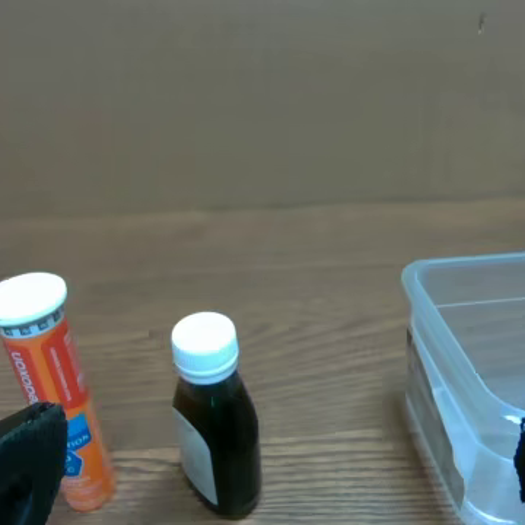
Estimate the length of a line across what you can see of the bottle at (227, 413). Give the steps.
Actual span ≈ 3.8 cm
Opposite edges: (178, 421), (255, 410)
Span in the image = √((255 - 178)² + (421 - 410)²) = 78 px
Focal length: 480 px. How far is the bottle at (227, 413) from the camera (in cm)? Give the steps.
Distance from the camera = focal length × actual span / span in the image = 480 × 3.8 / 78 = 23.4 cm
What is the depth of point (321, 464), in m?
0.28
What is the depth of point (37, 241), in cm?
53.9
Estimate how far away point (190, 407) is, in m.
0.22
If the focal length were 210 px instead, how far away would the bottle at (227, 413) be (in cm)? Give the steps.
Distance from the camera = focal length × actual span / span in the image = 210 × 3.8 / 78 = 10.2 cm
